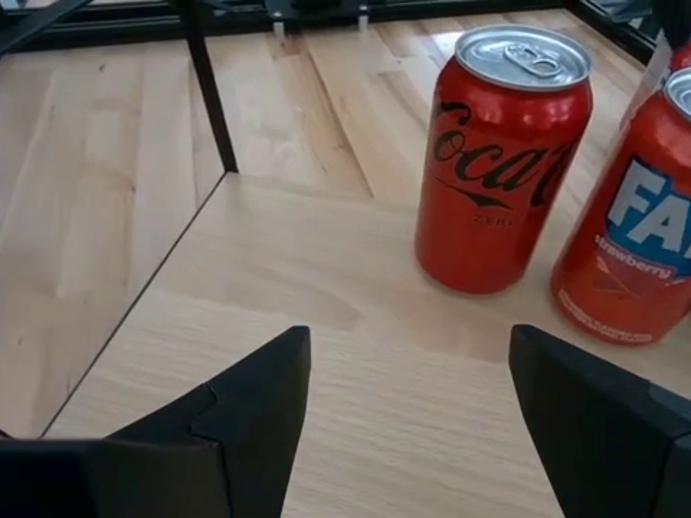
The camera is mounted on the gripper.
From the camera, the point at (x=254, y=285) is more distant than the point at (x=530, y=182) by 3 inches.
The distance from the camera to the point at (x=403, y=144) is 17 inches.
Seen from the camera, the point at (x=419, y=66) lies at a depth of 21 inches.
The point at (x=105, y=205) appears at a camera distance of 15 inches.
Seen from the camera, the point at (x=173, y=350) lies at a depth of 9 inches.
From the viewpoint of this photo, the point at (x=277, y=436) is 3 inches away.
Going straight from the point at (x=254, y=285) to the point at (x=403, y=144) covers 9 inches.
